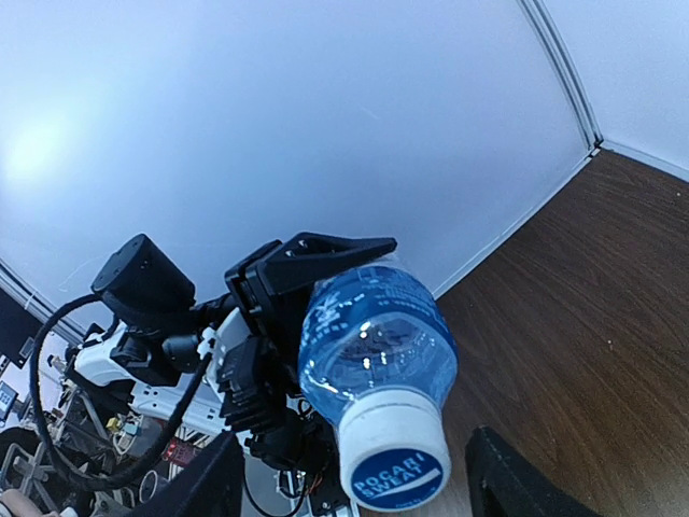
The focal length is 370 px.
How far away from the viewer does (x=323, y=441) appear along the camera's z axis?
546 millimetres

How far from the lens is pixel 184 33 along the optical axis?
1.328 feet

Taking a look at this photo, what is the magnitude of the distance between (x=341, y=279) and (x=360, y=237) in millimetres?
444

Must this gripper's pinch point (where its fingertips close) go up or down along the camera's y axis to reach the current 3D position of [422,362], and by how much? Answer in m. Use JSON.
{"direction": "up", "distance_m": 0.020}

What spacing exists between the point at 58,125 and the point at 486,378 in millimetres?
734

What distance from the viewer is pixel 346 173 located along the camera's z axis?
0.554m

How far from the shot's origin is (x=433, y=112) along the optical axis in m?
0.536

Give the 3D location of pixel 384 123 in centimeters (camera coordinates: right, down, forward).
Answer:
(5.3, -20.2, 53.0)

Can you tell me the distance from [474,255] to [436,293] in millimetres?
104

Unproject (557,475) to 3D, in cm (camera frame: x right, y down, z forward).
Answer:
(23.1, 24.4, 31.0)

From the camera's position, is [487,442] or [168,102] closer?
[487,442]

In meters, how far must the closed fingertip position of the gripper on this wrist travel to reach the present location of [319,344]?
0.043

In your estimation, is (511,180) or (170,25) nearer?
(170,25)

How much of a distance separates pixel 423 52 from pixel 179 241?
1.586 ft

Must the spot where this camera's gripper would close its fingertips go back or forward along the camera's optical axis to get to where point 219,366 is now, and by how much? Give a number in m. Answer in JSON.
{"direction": "forward", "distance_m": 0.079}

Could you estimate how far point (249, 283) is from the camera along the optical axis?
8.42 inches

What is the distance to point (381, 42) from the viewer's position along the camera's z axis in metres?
0.471

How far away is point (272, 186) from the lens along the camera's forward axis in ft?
1.768

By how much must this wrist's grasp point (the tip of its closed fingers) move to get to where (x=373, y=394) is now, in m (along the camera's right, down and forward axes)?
(0.005, -0.015, 0.007)

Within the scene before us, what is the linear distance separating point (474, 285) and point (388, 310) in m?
0.505

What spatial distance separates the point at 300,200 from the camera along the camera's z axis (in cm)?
55.8

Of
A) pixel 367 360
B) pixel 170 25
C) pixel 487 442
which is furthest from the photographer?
pixel 170 25

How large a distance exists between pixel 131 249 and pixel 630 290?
0.554 m

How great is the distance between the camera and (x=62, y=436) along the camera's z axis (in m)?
2.270

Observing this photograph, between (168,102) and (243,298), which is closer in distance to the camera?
(243,298)

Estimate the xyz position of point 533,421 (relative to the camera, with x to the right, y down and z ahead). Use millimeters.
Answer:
(224, 201, 375)

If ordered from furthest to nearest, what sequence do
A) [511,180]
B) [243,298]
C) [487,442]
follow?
[511,180]
[243,298]
[487,442]
